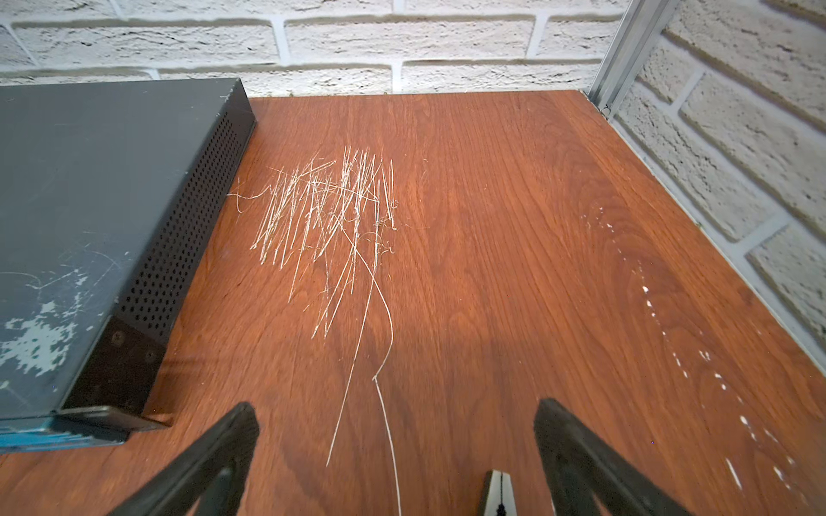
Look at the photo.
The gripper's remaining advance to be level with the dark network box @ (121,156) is 162 millimeters.
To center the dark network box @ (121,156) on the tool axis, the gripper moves 211 millimeters left and 51 millimeters up.
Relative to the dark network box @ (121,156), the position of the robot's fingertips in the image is lower.
